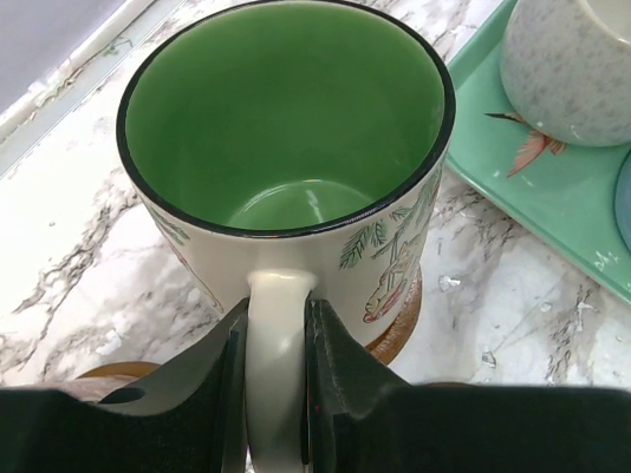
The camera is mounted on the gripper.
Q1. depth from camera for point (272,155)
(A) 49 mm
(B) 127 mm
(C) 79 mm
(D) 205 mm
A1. D

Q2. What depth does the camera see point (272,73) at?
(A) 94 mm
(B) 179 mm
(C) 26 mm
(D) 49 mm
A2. B

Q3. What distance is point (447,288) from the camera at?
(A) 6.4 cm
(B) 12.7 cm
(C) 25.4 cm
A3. C

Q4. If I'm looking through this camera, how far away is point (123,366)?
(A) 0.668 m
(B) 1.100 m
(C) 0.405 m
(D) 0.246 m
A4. D

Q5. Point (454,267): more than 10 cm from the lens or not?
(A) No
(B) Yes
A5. B

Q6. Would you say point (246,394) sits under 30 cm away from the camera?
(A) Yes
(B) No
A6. A

